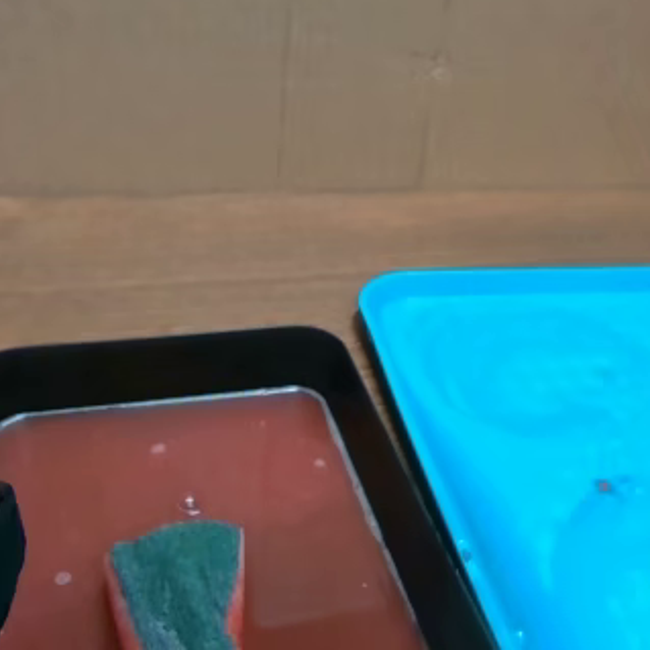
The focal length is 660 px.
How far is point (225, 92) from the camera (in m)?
0.577
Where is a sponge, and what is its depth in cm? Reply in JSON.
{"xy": [172, 569], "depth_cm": 24.3}
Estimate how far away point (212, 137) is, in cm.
59.3
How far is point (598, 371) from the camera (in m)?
0.421
